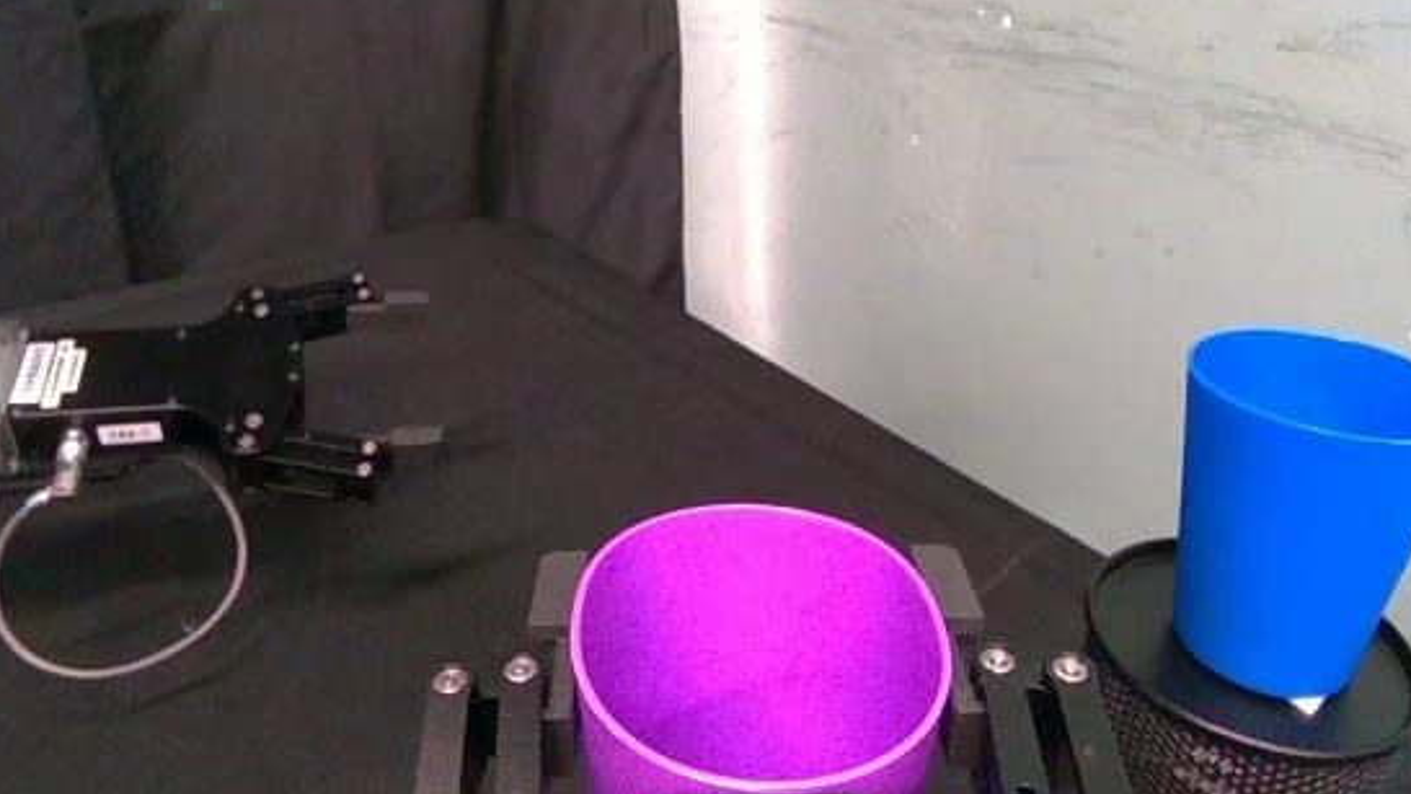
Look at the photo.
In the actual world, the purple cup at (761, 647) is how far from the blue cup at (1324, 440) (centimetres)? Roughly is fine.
Close to 15 centimetres.
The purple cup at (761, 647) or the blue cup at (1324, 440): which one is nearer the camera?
The purple cup is closest.
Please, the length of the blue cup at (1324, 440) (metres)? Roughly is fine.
I'd put the blue cup at (1324, 440) at 0.10 metres.
